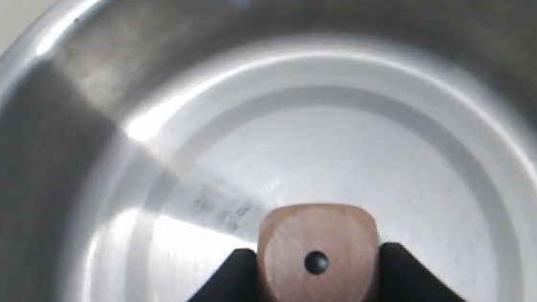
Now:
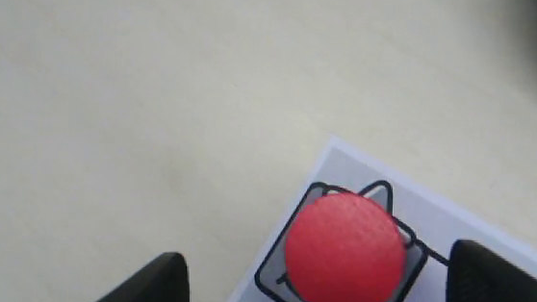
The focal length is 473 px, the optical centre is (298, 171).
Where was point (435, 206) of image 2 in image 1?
out of view
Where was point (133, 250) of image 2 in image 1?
out of view
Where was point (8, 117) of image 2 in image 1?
out of view
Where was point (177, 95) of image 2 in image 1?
out of view
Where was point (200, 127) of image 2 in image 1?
out of view
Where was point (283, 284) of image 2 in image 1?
out of view
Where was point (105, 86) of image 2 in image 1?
out of view
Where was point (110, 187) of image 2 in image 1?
out of view
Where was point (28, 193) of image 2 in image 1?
out of view
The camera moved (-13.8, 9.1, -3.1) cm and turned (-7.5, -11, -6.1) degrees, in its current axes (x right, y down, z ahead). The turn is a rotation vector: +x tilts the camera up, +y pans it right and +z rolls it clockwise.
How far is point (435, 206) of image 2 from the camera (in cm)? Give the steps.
Match in image 1: out of view, so can't triangulate
Estimated depth ≈ 18.0 cm
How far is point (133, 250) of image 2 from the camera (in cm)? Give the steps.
Match in image 1: out of view, so can't triangulate
Estimated depth ≈ 20.3 cm
